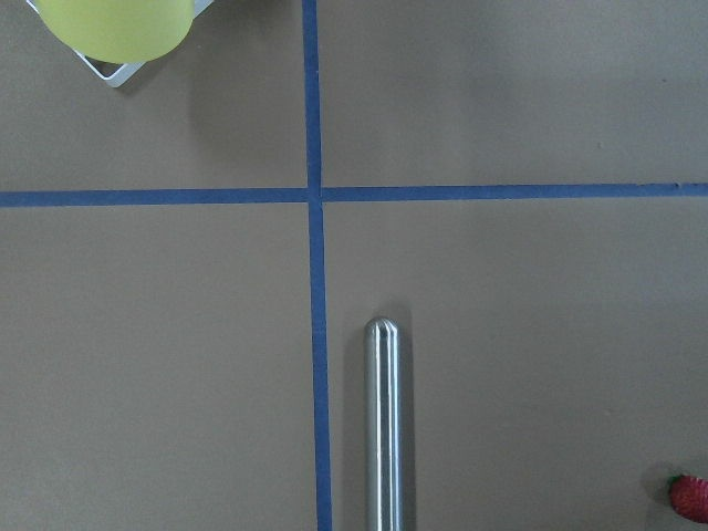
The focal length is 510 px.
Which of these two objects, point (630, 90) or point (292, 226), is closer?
point (292, 226)

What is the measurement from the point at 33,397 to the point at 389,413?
231 mm

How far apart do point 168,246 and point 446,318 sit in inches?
7.63

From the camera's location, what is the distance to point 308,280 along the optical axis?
1.145 ft

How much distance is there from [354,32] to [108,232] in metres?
0.213

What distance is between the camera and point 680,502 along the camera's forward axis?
36.1cm

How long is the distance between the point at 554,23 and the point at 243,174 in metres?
0.247

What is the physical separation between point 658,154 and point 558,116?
8.2 cm

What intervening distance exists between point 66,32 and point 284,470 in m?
0.283

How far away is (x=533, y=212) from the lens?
36.7 centimetres

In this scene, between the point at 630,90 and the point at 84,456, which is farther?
the point at 630,90

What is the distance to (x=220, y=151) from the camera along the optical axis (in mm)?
344

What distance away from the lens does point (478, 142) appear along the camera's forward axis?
1.190ft

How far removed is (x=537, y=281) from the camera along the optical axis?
0.366 metres

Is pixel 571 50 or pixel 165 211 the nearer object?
pixel 165 211

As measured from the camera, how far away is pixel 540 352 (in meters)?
0.366

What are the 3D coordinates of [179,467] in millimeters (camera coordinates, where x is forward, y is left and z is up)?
(338, 115, -131)

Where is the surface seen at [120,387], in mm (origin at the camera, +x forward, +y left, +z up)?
(335, 153, -78)

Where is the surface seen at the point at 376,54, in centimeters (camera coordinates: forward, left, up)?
(35.6, -1.5, 14.8)

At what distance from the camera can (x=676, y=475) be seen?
0.376 meters

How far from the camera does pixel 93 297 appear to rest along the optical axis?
334 mm
